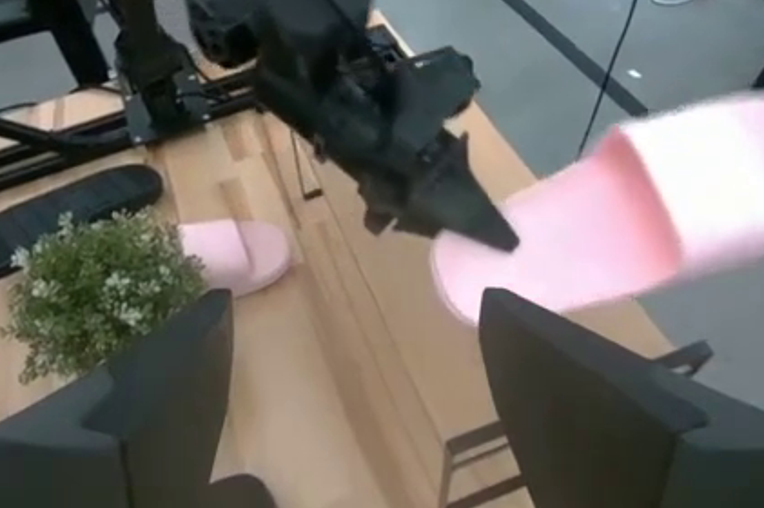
How much further along its pointing direction must the tool tip go to reach the level of the pink slide located at 695,191 in inches? Roughly is fine. Number only. Answer: 9
Is the pink slide located at 695,191 to your left, gripper-wise? Write 1 for yes and 0 for no. Answer: 0
